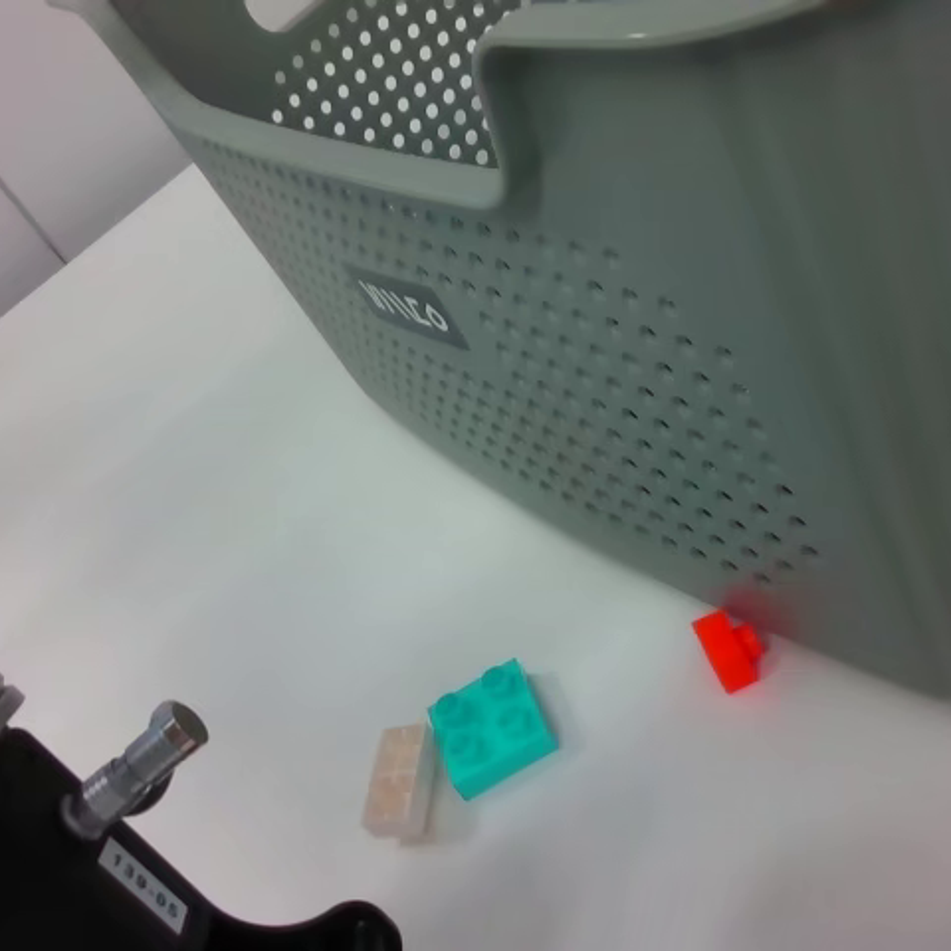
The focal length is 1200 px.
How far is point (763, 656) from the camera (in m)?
0.33
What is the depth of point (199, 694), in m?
0.43
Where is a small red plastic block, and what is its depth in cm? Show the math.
Pixel: (734, 648)
Opposite edges: (716, 613), (751, 682)
Size in pixels = sqrt((751 - 716)**2 + (682 - 613)**2) = 77 px
Real size ~ 2.0 cm
Distance from the camera = focal length * real size / size in pixels = 1200 * 2.0 / 77 = 31.2 cm
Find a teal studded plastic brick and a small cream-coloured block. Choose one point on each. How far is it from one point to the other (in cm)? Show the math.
Teal studded plastic brick: pixel (492, 732), depth ~ 34.5 cm
Small cream-coloured block: pixel (399, 791), depth ~ 34.9 cm
Offset across the image ~ 3.2 cm
Depth offset = 34.9 - 34.5 = 0.4 cm
Straight-line distance = sqrt(offset across the image**2 + depth offset**2) = sqrt(3.2**2 + 0.4**2) = 3.2 cm
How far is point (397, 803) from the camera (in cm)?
34.6
